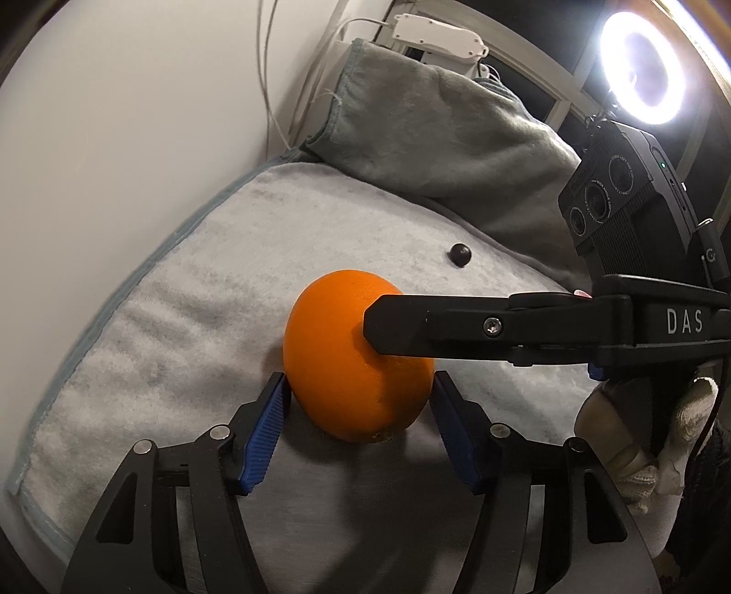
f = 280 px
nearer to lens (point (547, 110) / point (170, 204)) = point (170, 204)
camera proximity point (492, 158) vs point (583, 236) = point (583, 236)
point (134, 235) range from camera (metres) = 0.134
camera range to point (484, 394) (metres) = 0.173
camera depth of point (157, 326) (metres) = 0.120
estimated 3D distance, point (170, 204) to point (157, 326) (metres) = 0.101
